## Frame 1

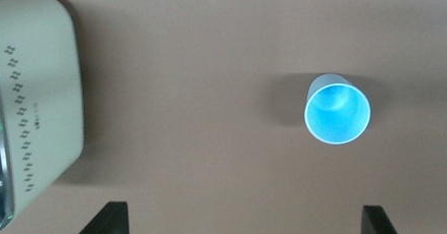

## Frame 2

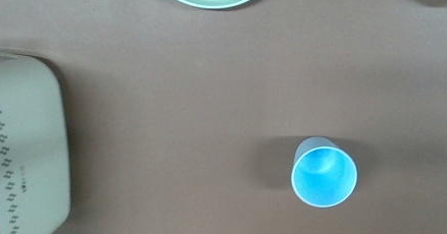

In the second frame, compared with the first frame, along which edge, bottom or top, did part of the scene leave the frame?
Bottom.

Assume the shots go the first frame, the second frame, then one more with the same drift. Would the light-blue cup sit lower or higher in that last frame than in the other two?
Lower.

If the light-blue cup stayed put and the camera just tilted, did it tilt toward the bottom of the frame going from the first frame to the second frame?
No.

